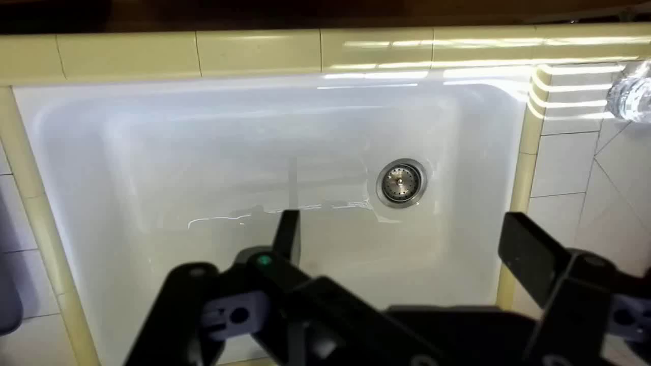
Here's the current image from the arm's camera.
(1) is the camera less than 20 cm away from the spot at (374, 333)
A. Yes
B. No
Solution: A
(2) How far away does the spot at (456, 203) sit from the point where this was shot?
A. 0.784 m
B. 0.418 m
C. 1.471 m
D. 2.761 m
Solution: A
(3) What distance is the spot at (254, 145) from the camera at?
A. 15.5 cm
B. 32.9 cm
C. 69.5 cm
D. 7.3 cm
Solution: C
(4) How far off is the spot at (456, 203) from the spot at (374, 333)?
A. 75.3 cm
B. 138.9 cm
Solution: A
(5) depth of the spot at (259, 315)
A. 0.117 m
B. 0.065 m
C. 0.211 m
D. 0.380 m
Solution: A
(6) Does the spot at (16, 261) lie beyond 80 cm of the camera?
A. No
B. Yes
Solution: A
